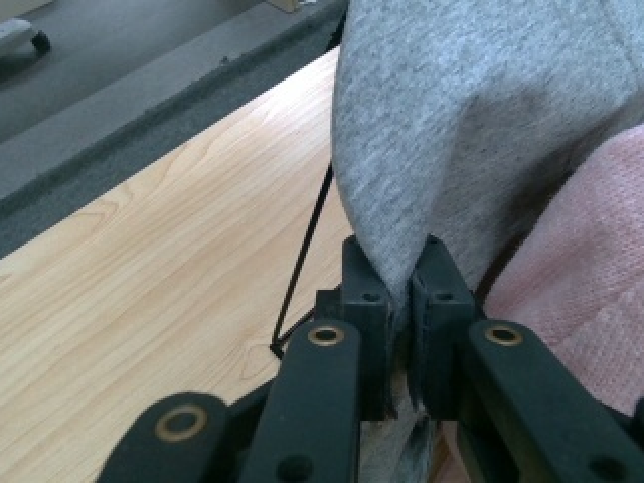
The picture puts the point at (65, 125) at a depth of 127 cm.
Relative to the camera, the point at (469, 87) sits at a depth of 9 cm.
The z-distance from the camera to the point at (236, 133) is 36 cm.
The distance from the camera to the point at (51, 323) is 28 cm.
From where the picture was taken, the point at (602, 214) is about 9 cm away.
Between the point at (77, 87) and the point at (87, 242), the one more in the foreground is the point at (87, 242).
